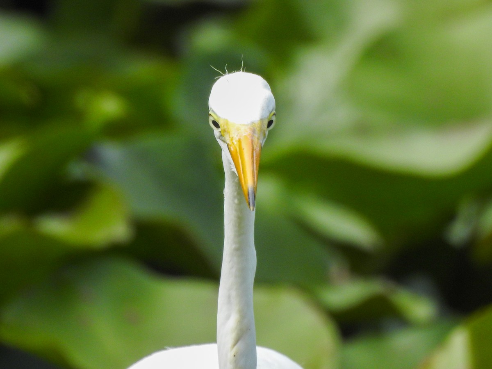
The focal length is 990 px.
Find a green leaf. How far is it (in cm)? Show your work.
Pixel: (374, 301)
Opposite edges: (314, 293), (437, 309)
Apparent size = sqrt((437 - 314)**2 + (309 - 293)**2) = 124 px
Real size ~ 9.5 cm
Distance from the camera = focal length * real size / apparent size = 990 * 9.5 / 124 = 75.8 cm
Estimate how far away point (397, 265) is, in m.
0.927
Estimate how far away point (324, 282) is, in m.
0.816
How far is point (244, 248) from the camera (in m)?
0.428
